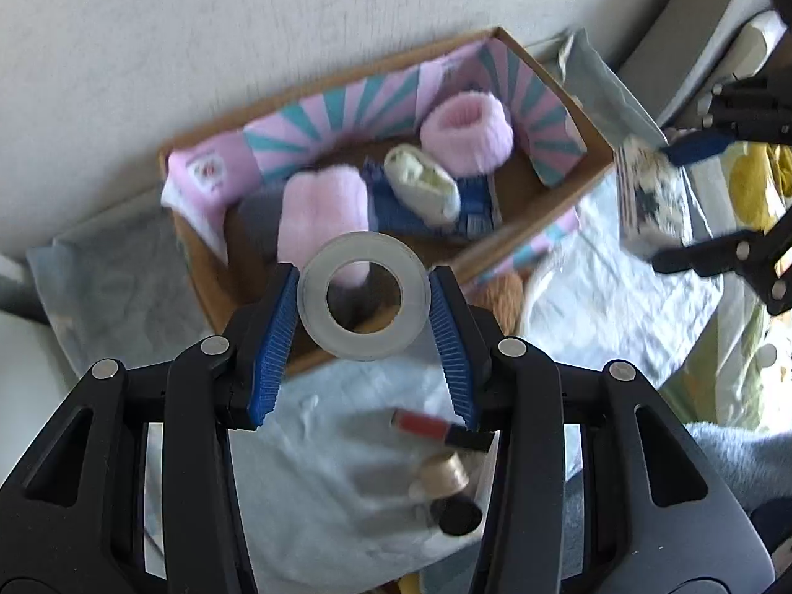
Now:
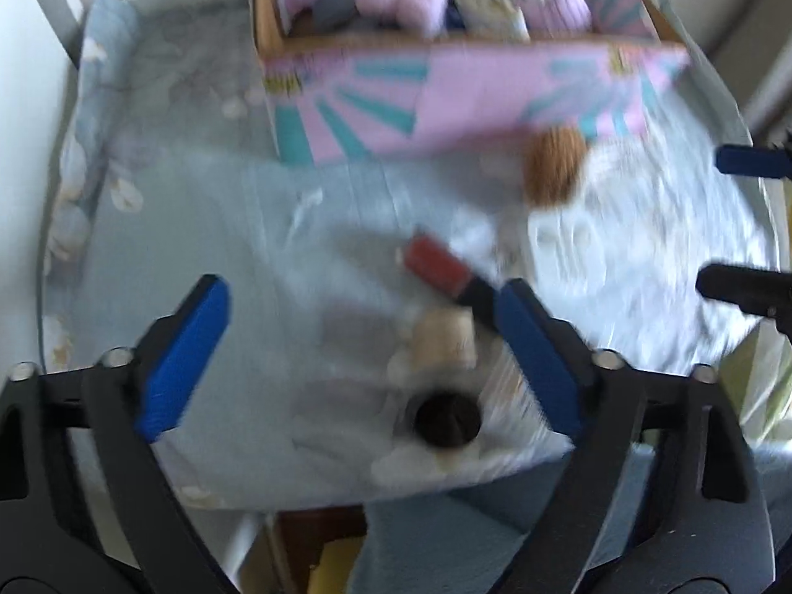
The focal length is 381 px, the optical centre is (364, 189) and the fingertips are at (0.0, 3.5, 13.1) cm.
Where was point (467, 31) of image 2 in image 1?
[397, 201]
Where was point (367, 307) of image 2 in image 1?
[382, 463]
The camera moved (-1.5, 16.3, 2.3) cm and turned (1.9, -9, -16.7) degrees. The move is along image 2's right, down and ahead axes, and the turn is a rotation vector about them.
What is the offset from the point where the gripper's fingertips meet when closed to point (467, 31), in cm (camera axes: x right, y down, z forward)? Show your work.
Same point in image 1: (397, 201)
Lens distortion: too large to triangulate
Depth ≈ 28.7 cm
Right of the camera ≈ 8.5 cm
Down from the camera ≈ -13.0 cm
From the fingertips = (right, down, depth) - fingertips = (8.5, -13.0, 28.7) - (0.0, 3.5, 13.1) = (8.5, -16.5, 15.6) cm
Between the fingers? no
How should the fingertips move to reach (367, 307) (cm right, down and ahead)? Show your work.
Same point in image 1: (382, 463)
Lens distortion: too large to triangulate
Depth ≈ 22.0 cm
Right of the camera ≈ 0.2 cm
Down from the camera ≈ 7.1 cm
From the fingertips = (right, down, depth) - fingertips = (0.2, 7.1, 22.0) - (0.0, 3.5, 13.1) = (0.2, 3.6, 8.9) cm
Between the fingers? no
